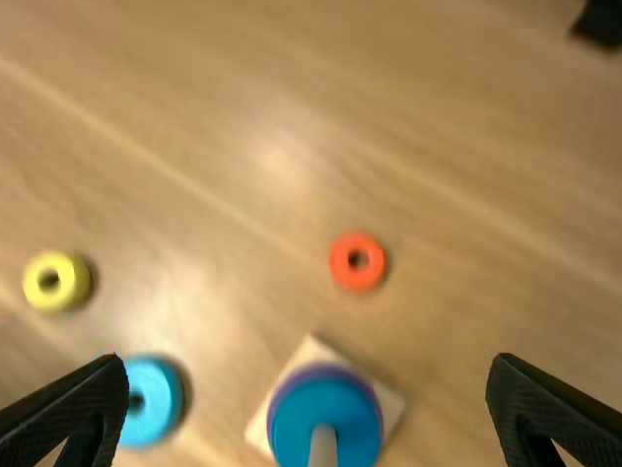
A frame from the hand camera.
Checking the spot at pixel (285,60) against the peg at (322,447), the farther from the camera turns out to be the spot at pixel (285,60).
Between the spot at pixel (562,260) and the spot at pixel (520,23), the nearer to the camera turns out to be the spot at pixel (562,260).
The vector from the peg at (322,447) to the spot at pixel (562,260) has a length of 24 cm.
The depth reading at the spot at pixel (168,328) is 30 cm.
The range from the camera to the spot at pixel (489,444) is 28 cm.
